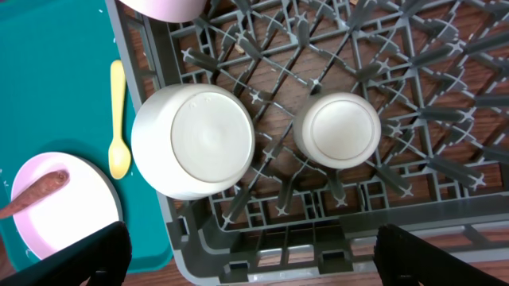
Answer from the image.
Input: Which side would I find the grey dish rack located at (241, 231) on relative to my fingers, left or right?
Output: To line up with the grey dish rack located at (241, 231), the gripper must shift left.
Input: How far does the arm still need to advance before the fingertips are even with the pale pink-white plate located at (80, 209)?
Output: Along the tool axis, the pale pink-white plate located at (80, 209) sits beyond the tool tip by 0.232 m.
Input: What lateral correction lines the TCP up with the pale pink-white plate located at (80, 209)?
Output: With respect to the gripper tips, the lateral displacement of the pale pink-white plate located at (80, 209) is 0.258 m to the left.
Input: fingertips—the teal tray located at (59, 52) distance?
Output: From the fingertips, the distance to the teal tray located at (59, 52) comes to 0.413 m.
Input: Along the line the hand is pointing, how far ahead of the fingertips does the grey dish rack located at (241, 231) lie?
Output: The approach depth from the fingertips to the grey dish rack located at (241, 231) is about 0.177 m.
